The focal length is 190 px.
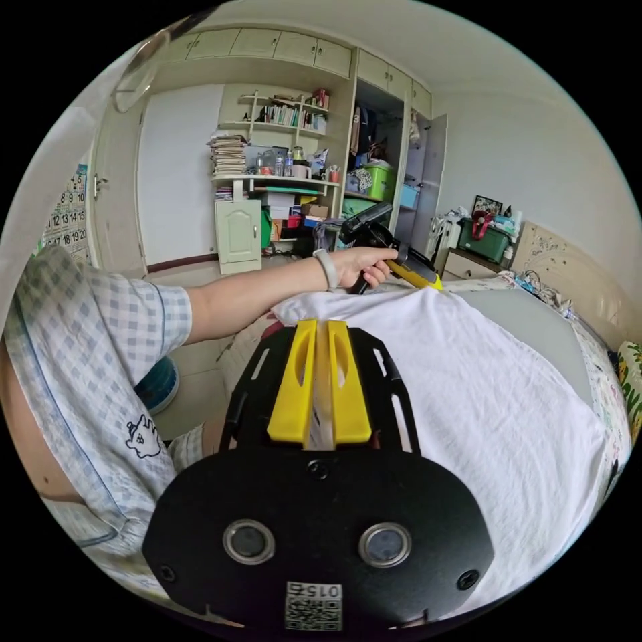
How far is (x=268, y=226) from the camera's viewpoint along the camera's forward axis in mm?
2095

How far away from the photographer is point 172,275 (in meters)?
1.997

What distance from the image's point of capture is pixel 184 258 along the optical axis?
224.3cm

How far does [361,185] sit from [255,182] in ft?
4.560

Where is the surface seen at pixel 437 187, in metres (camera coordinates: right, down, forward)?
(1.864, -2.155, 2.113)

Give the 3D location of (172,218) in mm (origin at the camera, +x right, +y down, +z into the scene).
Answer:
(-1973, -1448, 1829)

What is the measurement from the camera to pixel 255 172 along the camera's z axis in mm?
1709

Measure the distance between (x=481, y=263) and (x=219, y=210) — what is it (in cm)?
292.3

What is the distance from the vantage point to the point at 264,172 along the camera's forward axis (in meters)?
1.735

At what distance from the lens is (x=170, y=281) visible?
1.844m

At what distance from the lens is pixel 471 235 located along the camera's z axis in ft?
5.664

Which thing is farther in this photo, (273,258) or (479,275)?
(273,258)

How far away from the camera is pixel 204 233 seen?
2.208 m

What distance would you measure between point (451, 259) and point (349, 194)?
156.2cm

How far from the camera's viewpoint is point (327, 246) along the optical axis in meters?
2.075

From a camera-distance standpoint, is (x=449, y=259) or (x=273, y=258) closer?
(x=449, y=259)

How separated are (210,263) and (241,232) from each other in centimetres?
85.6

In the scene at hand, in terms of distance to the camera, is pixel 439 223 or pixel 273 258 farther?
pixel 273 258

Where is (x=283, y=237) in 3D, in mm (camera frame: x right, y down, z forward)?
(-491, -1241, 2438)

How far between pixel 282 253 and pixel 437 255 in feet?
7.353

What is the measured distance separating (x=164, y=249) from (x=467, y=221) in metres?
4.095
